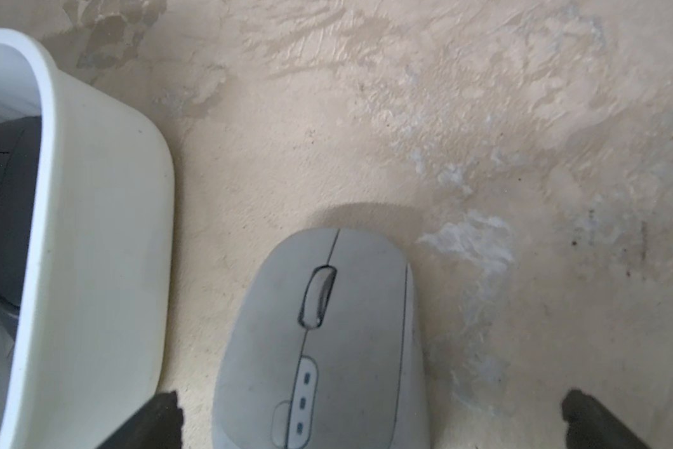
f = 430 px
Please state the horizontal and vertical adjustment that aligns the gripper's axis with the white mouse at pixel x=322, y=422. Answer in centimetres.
Left: 1 cm, down: 2 cm.
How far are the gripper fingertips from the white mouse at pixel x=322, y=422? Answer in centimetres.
About 3 cm.
